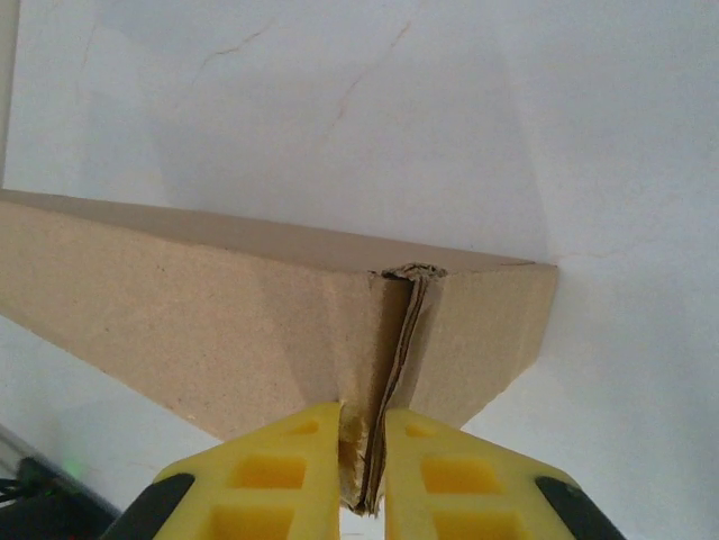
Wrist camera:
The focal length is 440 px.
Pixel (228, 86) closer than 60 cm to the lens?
yes

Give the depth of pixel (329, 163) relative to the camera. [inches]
11.6 in

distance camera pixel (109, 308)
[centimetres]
15.3 cm

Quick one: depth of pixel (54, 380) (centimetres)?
48.7 cm

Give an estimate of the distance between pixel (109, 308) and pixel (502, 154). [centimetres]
19.7 cm

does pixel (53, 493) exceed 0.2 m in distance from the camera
yes

